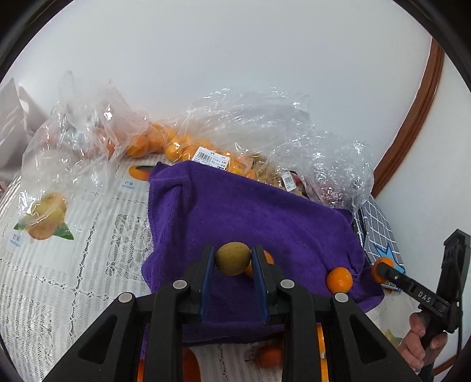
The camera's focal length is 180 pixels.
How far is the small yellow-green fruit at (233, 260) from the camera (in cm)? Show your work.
Actual size ≈ 2.4 cm
Edges: (233, 241), (233, 276)
Apparent size = 276 − 241 = 35 px
Distance = focal length × actual size ÷ apparent size = 180 × 2.4 ÷ 35 = 12.3 cm
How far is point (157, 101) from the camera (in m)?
0.293
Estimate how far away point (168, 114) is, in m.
0.308
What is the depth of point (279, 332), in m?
0.124
